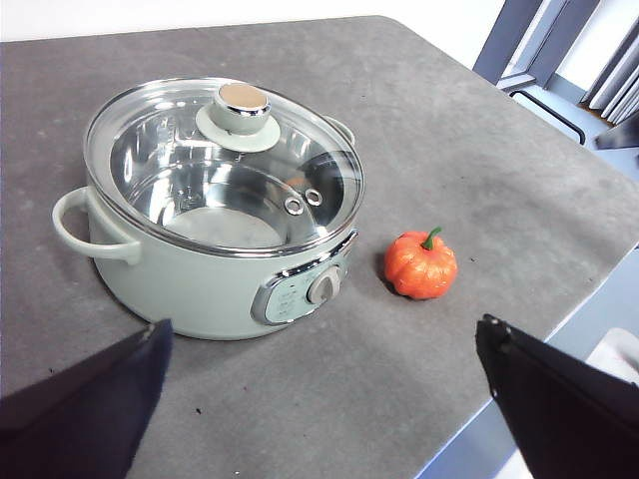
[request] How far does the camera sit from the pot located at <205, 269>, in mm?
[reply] 337 mm
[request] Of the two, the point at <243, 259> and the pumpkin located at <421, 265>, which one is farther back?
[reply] the pumpkin located at <421, 265>
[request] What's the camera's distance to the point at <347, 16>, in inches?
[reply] 43.6 in
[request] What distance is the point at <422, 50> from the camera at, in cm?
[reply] 107.3 cm
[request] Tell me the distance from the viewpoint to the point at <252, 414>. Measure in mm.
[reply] 391 mm
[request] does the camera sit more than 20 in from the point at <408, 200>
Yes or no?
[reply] yes
